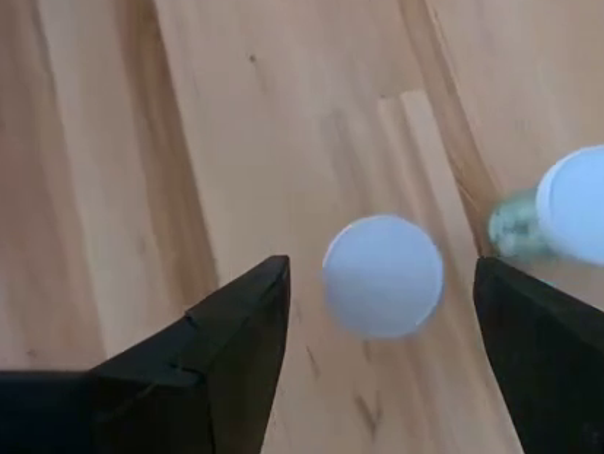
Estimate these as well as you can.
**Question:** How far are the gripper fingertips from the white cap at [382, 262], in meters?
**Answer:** 0.010 metres

